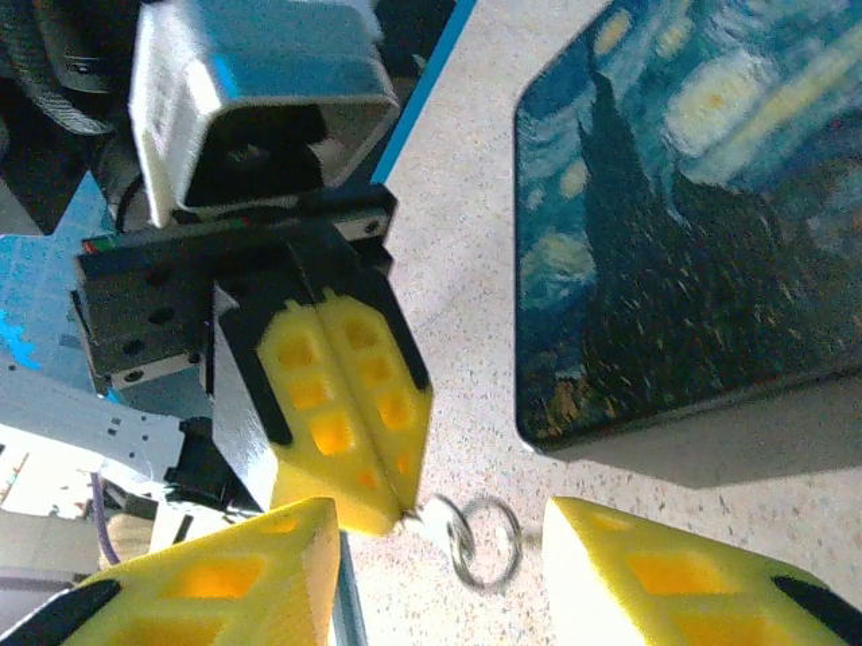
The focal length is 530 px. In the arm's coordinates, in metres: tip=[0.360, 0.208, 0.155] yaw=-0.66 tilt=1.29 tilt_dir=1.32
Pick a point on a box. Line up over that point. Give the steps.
Box: pixel (674, 202)
Spot straight below the gripper: (654, 565)
Offset right in the image ≈ 0.034 m
Offset up in the image ≈ 0.093 m
Image right, in the arm's axes = (cos(yaw), sin(yaw)) = (cos(-0.66), sin(-0.66)) = (0.790, -0.613)
Image up, in the arm's axes = (-sin(yaw), cos(yaw)) = (0.613, 0.790)
Move = offset right × image right + offset up × image up = 0.034 × (0.790, -0.613) + 0.093 × (0.613, 0.790) = (0.084, 0.053) m
Target = tip + move = (0.360, 0.208) + (0.084, 0.053) = (0.444, 0.261) m
Distance to move = √(0.084² + 0.053²) = 0.099 m
Already lined up (within 0.02 m)? 0.099 ≥ 0.02, so no
